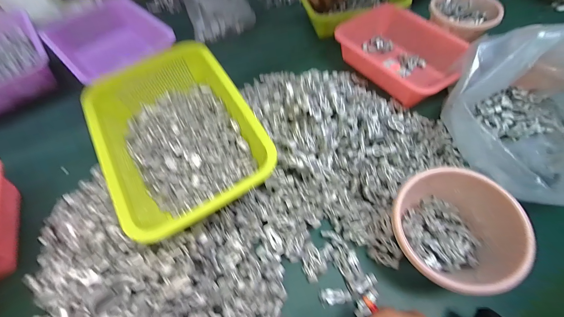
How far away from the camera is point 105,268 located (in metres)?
0.33

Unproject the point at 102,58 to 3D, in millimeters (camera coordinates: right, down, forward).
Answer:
(-466, -259, 637)

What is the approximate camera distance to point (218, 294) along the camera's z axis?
338mm

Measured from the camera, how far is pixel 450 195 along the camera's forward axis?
397 mm

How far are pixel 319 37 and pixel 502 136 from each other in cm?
46.4

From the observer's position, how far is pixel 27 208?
1.475 feet

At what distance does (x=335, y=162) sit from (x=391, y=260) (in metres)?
0.17

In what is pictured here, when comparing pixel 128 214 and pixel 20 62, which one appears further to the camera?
pixel 20 62

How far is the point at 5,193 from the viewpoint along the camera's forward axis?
39.8cm

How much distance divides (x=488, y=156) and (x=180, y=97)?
0.49 metres

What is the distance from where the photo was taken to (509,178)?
14.40 inches

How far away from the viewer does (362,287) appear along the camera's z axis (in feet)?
1.14

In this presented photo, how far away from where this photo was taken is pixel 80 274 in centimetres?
32.2

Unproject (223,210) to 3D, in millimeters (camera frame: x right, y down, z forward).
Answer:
(-88, 79, 371)

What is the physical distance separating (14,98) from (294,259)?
721 millimetres

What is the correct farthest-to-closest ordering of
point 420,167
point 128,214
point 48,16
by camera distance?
point 48,16 > point 420,167 > point 128,214

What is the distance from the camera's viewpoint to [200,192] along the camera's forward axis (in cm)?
33.6

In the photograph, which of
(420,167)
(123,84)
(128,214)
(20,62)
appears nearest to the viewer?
(128,214)

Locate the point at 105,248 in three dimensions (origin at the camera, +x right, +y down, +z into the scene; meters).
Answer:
(-0.247, 0.125, 0.343)

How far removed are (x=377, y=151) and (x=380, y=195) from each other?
7.4cm

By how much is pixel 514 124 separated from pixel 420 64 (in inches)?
9.38

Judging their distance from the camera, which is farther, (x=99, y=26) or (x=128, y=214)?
(x=99, y=26)

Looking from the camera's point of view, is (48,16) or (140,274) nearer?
(140,274)
